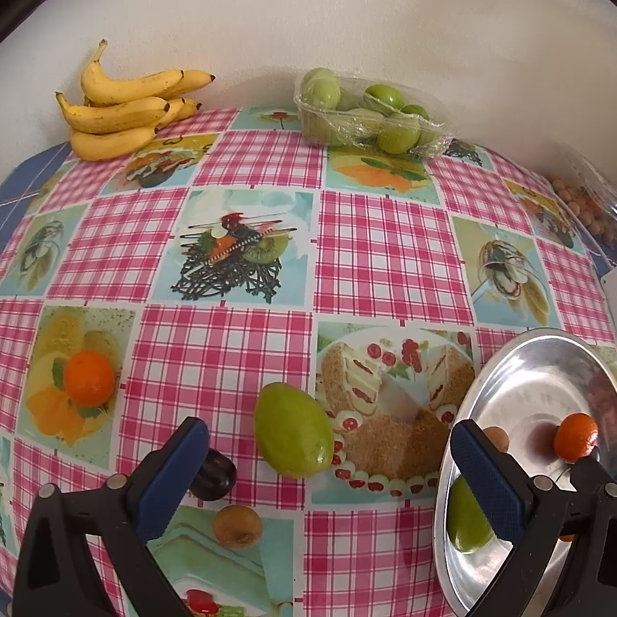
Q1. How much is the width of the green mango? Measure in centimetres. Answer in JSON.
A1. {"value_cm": 3.8}

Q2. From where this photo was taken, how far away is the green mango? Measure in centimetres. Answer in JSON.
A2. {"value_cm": 12.9}

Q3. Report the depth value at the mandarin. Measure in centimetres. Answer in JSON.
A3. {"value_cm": 12.8}

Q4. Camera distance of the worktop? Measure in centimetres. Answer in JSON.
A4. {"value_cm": 17.8}

